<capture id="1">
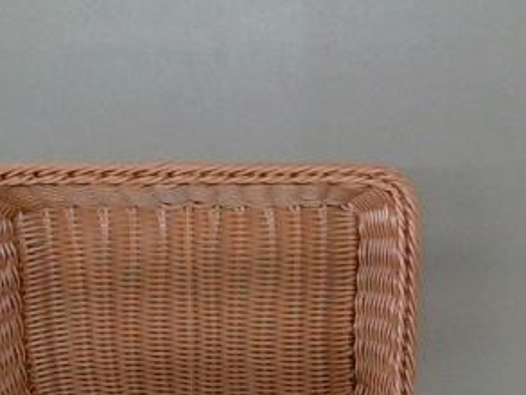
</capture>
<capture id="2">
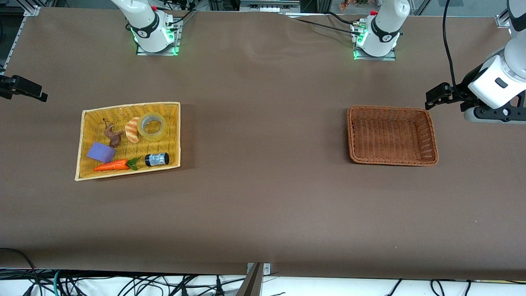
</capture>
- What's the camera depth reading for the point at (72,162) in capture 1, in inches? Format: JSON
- {"value_in": 21.6}
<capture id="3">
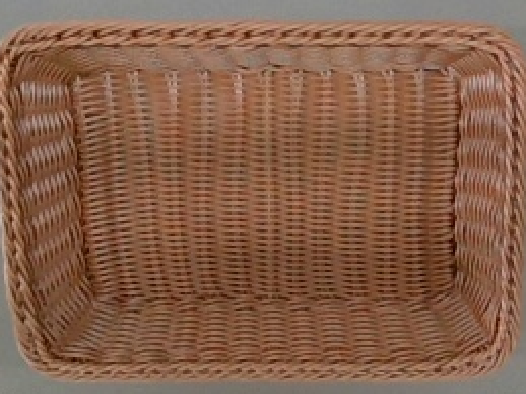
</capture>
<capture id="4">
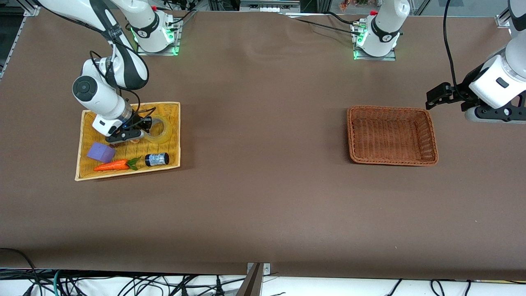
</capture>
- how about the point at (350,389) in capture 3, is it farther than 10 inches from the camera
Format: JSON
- {"value": true}
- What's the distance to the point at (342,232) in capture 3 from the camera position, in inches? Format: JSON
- {"value_in": 22.7}
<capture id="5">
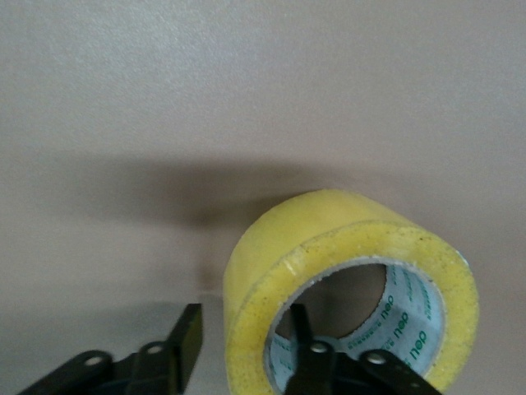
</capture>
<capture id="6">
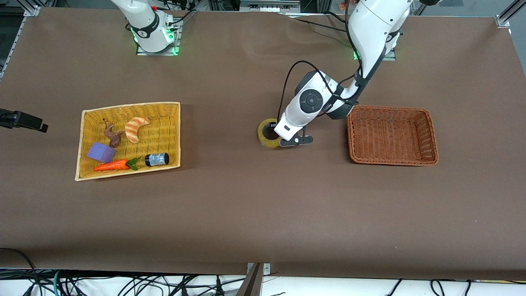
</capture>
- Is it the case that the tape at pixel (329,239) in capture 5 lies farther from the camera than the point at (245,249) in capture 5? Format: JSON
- {"value": false}
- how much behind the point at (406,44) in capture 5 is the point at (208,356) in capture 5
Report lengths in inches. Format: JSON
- {"value_in": 1.2}
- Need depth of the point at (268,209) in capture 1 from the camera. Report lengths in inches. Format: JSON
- {"value_in": 21.8}
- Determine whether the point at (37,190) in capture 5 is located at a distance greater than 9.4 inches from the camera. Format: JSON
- {"value": false}
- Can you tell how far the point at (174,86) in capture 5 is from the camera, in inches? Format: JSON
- {"value_in": 5.2}
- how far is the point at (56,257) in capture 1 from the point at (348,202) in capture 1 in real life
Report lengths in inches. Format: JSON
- {"value_in": 9.3}
